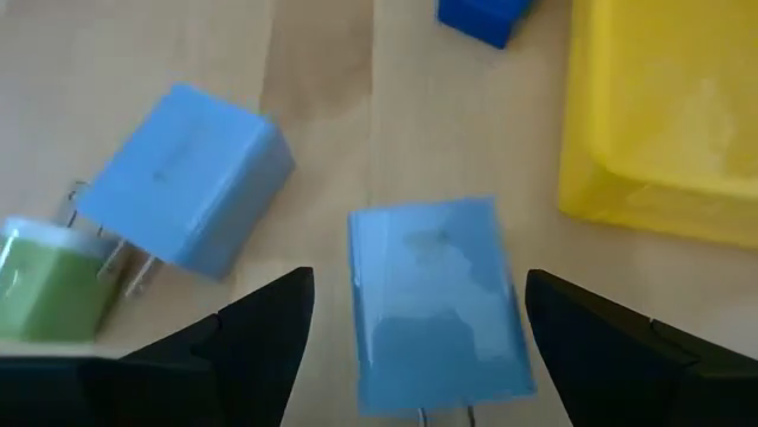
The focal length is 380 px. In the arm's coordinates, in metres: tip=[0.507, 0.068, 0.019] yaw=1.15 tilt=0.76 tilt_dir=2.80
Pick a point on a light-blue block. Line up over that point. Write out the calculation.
Light-blue block: at (437, 301)
Where the gripper would land: (418, 284)
Gap right in the image ≈ 0.004 m
Gap up in the image ≈ -0.007 m
Image right, in the arm's axes = (cos(yaw), sin(yaw)) = (cos(1.15), sin(1.15)) = (0.408, 0.913)
Image up, in the arm's axes = (-sin(yaw), cos(yaw)) = (-0.913, 0.408)
Move = gap right × image right + gap up × image up = 0.004 × (0.408, 0.913) + (-0.007) × (-0.913, 0.408) = (0.008, 0.001) m
New position = tip + move = (0.507, 0.068) + (0.008, 0.001) = (0.515, 0.069) m
Distance to move = √(0.008² + 0.001²) = 0.008 m
Lined up before moving (within 0.02 m)? 0.008 < 0.02, so yes
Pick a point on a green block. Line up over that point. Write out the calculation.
Green block: at (42, 285)
Where the gripper would land: (418, 284)
Gap right in the image ≈ -0.109 m
Gap up in the image ≈ -0.001 m
Image right, in the arm's axes = (cos(yaw), sin(yaw)) = (cos(1.15), sin(1.15)) = (0.408, 0.913)
Image up, in the arm's axes = (-sin(yaw), cos(yaw)) = (-0.913, 0.408)
Move = gap right × image right + gap up × image up = -0.109 × (0.408, 0.913) + (-0.001) × (-0.913, 0.408) = (-0.044, -0.100) m
New position = tip + move = (0.507, 0.068) + (-0.044, -0.100) = (0.463, -0.032) m
Distance to move = √((-0.044)² + (-0.100)²) = 0.109 m
Lined up before moving (within 0.02 m)? 0.109 ≥ 0.02, so no
